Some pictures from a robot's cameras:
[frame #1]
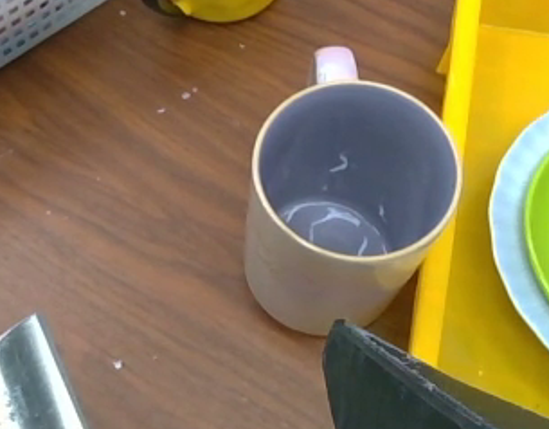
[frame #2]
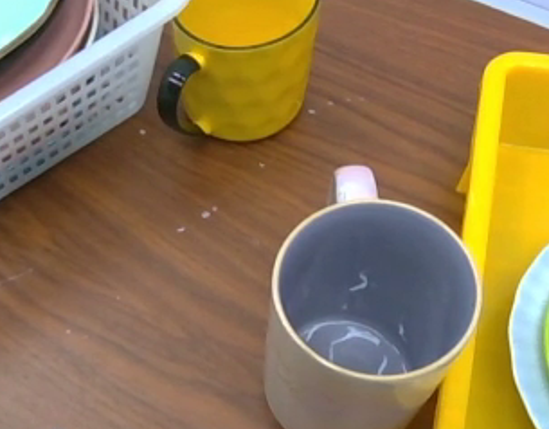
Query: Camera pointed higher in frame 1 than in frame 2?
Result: no
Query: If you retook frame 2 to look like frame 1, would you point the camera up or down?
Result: down
